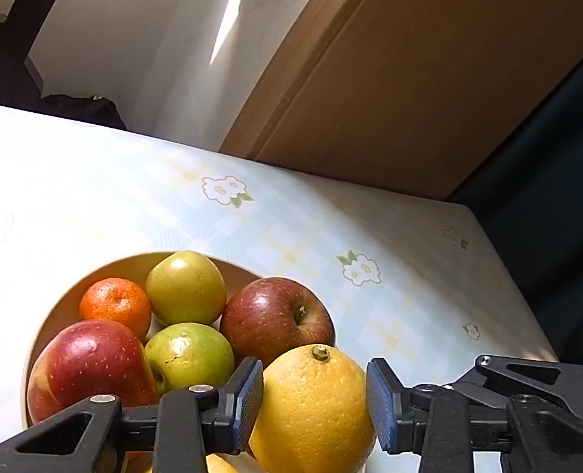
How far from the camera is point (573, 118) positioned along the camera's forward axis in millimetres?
492

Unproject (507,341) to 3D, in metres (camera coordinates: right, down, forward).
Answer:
(0.238, 0.114, 0.440)

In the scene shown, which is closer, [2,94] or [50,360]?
[50,360]

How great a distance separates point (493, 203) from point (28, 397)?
2.037 feet

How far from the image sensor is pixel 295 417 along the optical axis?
5.01 inches

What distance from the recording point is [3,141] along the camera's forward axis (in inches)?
11.01

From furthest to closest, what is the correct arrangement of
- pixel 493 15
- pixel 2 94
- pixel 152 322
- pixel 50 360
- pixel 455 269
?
pixel 2 94 > pixel 455 269 > pixel 493 15 > pixel 152 322 > pixel 50 360

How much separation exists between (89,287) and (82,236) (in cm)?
6.4

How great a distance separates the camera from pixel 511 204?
592 mm

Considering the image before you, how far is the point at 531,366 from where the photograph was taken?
17.9 centimetres

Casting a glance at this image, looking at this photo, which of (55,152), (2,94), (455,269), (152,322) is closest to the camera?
(152,322)

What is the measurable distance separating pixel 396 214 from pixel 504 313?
0.174 metres

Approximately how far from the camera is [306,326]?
0.787ft

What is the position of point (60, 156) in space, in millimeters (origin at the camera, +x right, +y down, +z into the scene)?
(-175, -62, 302)

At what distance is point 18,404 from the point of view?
0.182 m

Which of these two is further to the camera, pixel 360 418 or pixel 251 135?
pixel 251 135

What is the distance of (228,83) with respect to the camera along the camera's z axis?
1.770 feet

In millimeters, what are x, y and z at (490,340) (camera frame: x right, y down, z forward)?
(207, 107, 424)

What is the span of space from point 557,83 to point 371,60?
0.901 ft

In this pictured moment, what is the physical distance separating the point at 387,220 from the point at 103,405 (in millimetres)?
413

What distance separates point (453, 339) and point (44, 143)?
1.292 feet

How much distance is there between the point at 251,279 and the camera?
0.930 feet

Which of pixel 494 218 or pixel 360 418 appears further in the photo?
pixel 494 218
